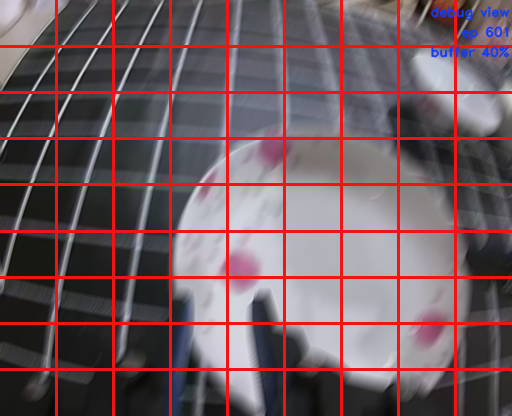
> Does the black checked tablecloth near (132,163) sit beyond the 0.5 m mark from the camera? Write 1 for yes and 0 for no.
0
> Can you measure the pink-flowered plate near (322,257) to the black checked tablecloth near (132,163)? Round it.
0.16 m.
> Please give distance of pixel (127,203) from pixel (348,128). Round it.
0.20 m.
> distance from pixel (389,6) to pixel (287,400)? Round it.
2.01 m.
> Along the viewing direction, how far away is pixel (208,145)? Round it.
0.25 m.
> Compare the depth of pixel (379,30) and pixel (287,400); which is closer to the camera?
Pixel (287,400).
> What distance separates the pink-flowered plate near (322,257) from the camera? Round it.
0.21 m.
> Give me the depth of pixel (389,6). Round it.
1.45 m.
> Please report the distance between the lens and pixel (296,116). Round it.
0.28 m.
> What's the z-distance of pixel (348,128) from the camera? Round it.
0.28 m.
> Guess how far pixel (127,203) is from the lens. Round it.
0.21 m.
